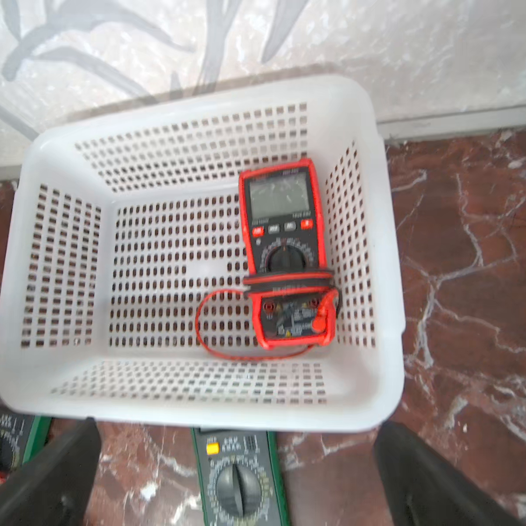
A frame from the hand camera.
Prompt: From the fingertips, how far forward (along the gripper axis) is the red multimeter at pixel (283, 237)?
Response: Approximately 20.2 cm.

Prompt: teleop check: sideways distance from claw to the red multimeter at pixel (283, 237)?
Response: It's 4.4 cm right.

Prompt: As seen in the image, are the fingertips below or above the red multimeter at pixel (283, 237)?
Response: The fingertips appear below the red multimeter at pixel (283, 237) in the image.

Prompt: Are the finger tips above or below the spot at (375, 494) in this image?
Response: In the image, the finger tips are above the spot at (375, 494).

